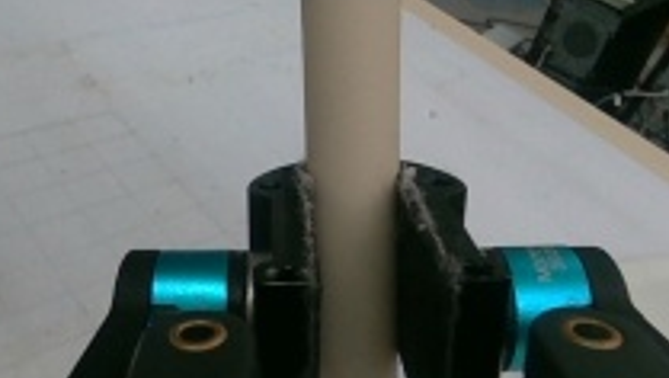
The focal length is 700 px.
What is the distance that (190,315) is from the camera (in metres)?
0.069

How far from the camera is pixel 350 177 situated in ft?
0.315

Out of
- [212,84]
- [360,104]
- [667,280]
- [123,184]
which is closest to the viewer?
[360,104]

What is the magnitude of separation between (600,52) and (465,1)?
0.871 meters

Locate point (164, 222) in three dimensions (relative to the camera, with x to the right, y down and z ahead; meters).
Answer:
(-0.073, 0.014, 0.293)

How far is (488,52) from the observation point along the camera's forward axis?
0.536 meters

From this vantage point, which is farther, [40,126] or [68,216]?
[40,126]

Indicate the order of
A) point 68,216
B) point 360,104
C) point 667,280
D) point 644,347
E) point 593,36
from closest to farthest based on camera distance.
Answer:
point 644,347, point 360,104, point 68,216, point 667,280, point 593,36

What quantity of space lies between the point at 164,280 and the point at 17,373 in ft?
0.570

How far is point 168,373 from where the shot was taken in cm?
6.1

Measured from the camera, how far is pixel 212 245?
0.291 metres

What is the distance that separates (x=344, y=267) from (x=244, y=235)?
20.8 centimetres

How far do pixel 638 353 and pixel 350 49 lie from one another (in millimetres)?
50

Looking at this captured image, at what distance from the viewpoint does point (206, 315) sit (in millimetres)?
69

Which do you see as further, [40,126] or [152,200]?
[40,126]

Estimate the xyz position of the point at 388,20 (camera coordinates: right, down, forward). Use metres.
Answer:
(0.007, -0.022, 0.094)

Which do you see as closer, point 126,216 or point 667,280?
point 126,216

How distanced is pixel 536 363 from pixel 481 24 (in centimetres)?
229.0

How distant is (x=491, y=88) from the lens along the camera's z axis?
1.521ft

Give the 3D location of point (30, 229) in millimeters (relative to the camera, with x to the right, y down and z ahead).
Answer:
(-123, 16, 271)

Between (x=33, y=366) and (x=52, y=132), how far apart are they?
0.436 ft

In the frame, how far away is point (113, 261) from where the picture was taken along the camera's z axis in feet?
0.884

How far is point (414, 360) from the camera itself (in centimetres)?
9.1
